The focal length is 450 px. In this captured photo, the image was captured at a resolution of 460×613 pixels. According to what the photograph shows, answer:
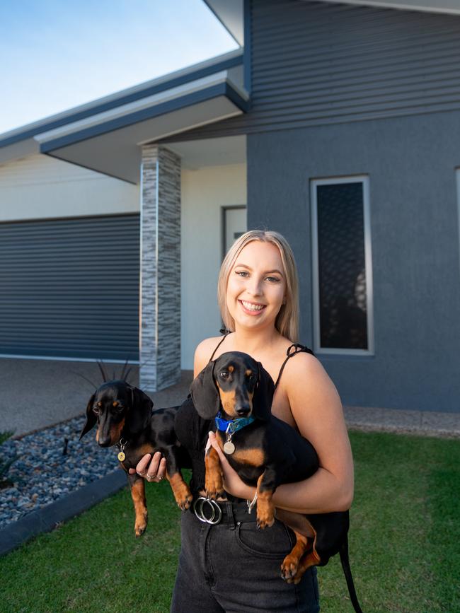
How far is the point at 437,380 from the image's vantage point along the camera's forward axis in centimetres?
573

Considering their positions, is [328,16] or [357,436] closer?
[357,436]

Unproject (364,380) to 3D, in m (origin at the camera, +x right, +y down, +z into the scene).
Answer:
(1.76, 0.98, 5.96)

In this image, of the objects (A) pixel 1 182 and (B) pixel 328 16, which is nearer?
(B) pixel 328 16

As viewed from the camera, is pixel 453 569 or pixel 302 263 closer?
pixel 453 569

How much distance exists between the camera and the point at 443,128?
229 inches

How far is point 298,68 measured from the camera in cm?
640

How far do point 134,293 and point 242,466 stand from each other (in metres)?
9.00

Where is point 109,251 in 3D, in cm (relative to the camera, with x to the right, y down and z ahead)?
(-266, -122, 1000)

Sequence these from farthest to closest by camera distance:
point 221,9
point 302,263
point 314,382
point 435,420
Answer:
point 221,9 → point 302,263 → point 435,420 → point 314,382

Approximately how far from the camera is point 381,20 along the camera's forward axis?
6.07 meters

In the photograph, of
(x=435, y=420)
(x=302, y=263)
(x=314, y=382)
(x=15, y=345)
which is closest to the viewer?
(x=314, y=382)

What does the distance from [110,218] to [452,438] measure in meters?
7.94

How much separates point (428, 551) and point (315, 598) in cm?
182

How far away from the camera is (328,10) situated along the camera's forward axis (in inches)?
249

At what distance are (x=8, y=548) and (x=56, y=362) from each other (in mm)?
7803

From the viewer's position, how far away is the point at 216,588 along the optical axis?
1214 millimetres

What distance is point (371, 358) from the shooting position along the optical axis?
597cm

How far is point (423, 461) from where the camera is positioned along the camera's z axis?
4.10 metres

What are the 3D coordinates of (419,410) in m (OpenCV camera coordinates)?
(2.41, 1.32, 5.77)

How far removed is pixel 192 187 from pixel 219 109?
2.56m

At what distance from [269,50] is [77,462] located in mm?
6011

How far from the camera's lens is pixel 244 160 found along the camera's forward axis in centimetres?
816
